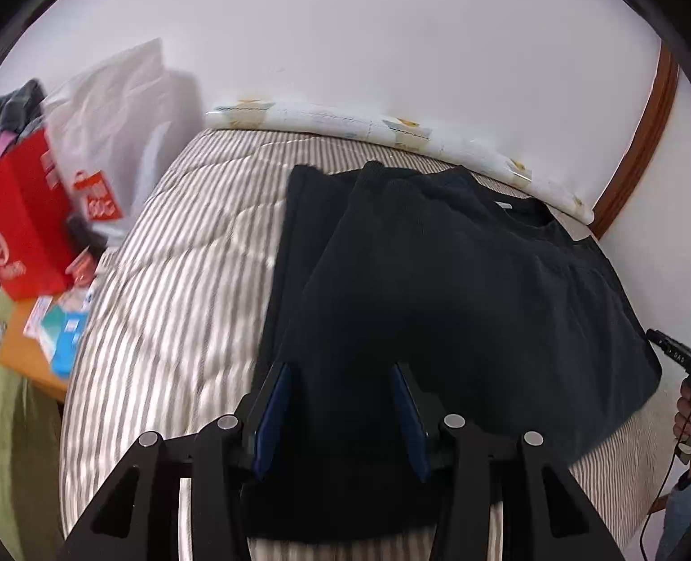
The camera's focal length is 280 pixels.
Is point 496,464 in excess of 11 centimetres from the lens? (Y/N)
N
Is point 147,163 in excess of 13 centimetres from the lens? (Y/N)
Y
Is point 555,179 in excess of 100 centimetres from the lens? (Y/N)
N
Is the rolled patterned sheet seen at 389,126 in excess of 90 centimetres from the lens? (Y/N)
N
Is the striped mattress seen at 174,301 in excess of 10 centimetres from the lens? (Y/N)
Y
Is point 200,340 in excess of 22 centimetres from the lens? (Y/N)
N
